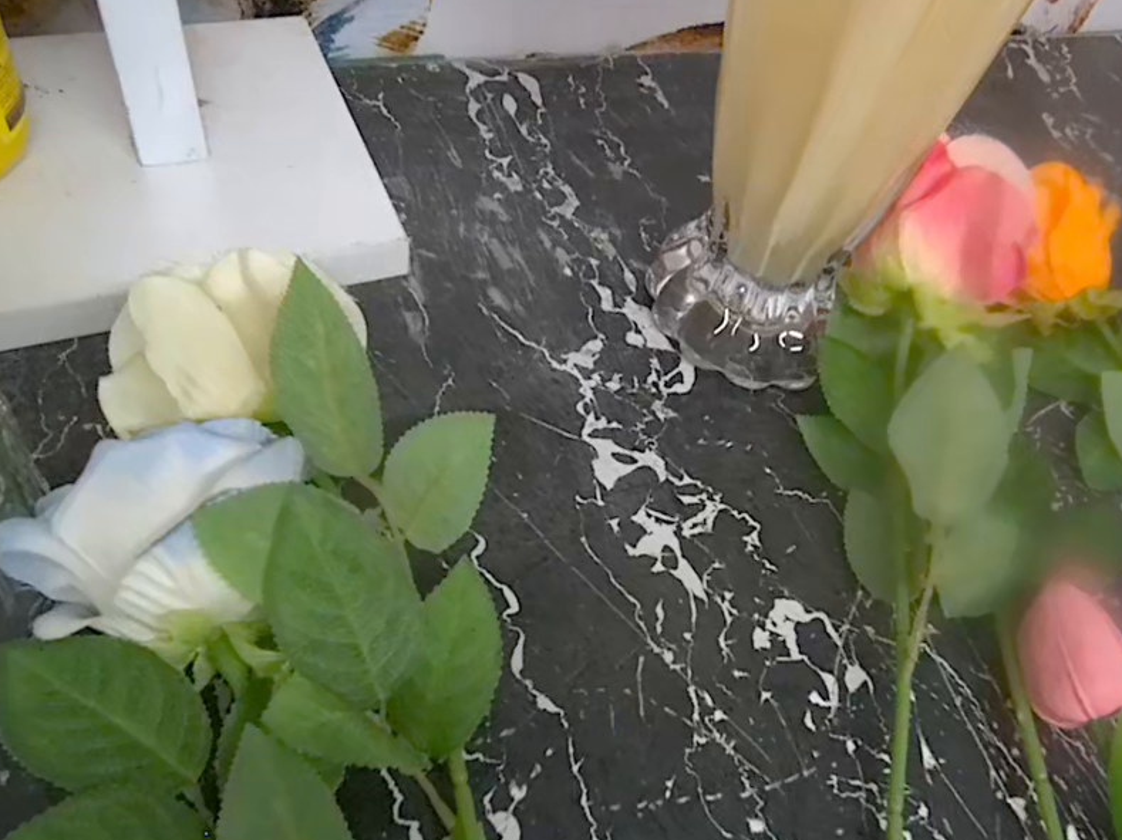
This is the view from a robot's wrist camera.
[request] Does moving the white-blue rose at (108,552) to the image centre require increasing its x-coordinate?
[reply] yes
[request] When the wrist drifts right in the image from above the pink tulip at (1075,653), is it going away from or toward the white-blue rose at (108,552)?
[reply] away from
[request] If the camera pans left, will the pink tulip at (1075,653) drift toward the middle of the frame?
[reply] no
